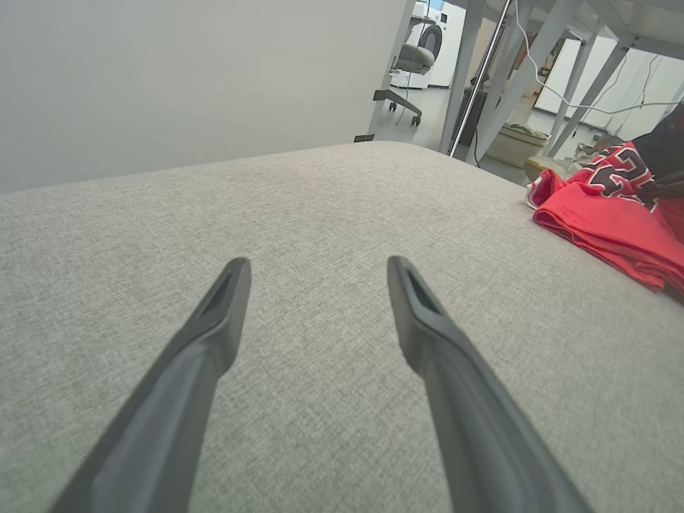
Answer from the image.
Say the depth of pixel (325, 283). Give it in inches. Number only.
7.2
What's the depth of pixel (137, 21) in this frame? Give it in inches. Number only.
14.1
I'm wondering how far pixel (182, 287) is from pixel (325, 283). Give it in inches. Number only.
2.8
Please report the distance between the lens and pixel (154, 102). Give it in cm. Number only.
41.8
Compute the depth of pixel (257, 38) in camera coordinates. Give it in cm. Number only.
47.2
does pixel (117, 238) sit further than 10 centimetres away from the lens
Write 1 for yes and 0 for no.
1
